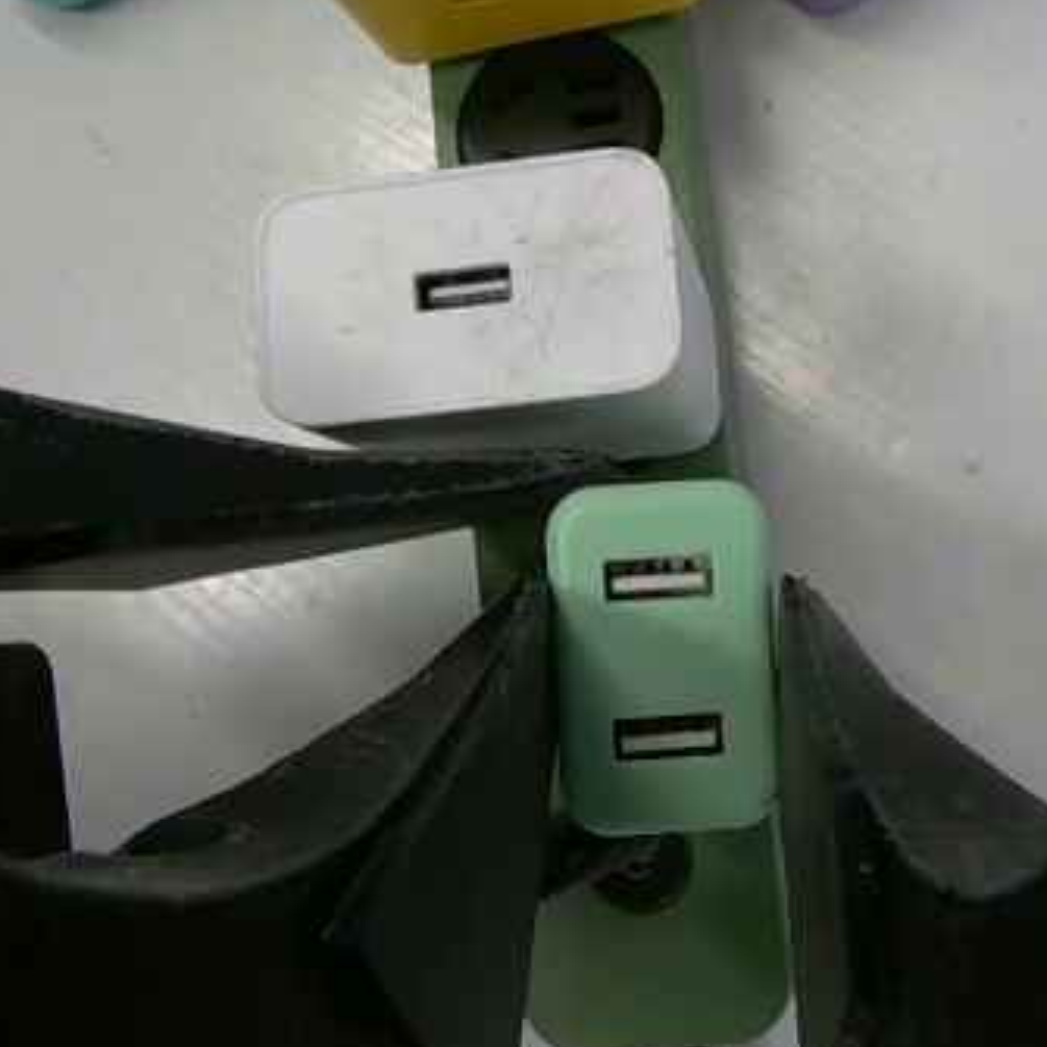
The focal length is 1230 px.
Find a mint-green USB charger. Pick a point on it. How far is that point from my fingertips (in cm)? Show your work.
Where the fingertips would meet: at (665, 614), depth ~ 14.9 cm
Mint-green USB charger: at (661, 570), depth ~ 14.0 cm
Forward = object depth - fingertip depth = 14.0 - 14.9 = -0.9 cm
Right of the fingertips ~ 0.0 cm
Down from the fingertips ~ -0.6 cm
Distance = sqrt(forward**2 + right**2 + down**2) = sqrt((-0.9)**2 + 0.0**2 + (-0.6)**2) = 1.1 cm
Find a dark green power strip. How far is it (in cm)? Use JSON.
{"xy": [689, 976], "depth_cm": 19.7}
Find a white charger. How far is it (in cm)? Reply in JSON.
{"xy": [507, 304], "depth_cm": 15.3}
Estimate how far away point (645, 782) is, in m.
0.140
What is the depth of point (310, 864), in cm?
6.6
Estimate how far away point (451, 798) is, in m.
0.084
